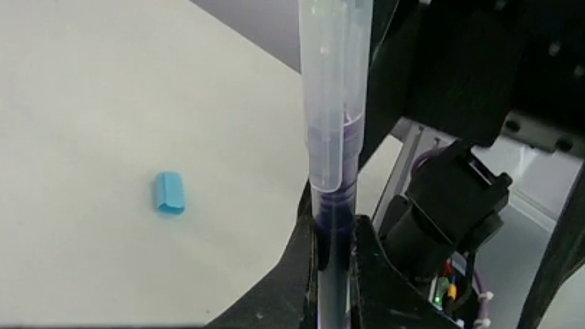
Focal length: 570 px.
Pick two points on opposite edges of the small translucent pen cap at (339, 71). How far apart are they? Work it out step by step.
True span: about 1.1 cm
Edge pixels: (302, 71), (367, 71)
Apparent span = 367 - 302 = 65 px
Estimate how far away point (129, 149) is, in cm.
52.2
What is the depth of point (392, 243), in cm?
56.2
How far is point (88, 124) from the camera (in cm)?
52.0
